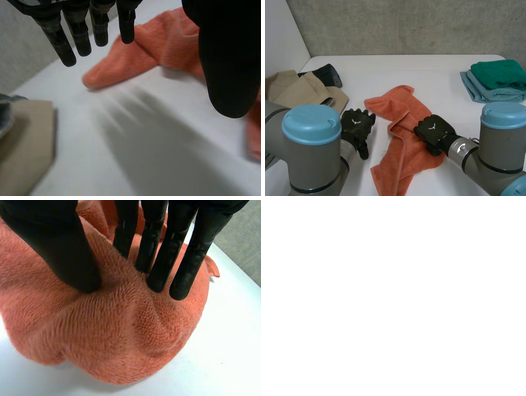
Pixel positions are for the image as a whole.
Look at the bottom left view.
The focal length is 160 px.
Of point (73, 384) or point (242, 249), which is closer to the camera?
point (73, 384)

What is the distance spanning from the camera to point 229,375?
0.613 feet

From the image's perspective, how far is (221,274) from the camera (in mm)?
426

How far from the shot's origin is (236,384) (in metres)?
0.183

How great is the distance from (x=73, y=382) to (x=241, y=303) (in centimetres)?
38.8

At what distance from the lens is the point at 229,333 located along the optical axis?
0.814 ft

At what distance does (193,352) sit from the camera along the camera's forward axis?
183 mm

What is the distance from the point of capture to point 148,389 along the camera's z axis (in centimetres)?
13.2

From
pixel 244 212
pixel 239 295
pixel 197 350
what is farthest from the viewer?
pixel 244 212

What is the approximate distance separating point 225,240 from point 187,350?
644mm

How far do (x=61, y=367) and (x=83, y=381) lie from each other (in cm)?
1.9

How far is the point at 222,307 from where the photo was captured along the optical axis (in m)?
0.296

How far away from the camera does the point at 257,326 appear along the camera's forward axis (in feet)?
1.046

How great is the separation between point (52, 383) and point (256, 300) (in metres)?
0.512

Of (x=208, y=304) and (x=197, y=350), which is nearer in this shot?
(x=197, y=350)

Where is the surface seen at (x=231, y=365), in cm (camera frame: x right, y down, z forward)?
(12.9, 8.7, 19.9)

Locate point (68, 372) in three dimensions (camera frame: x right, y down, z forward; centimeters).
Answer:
(-4.5, 5.5, 11.6)
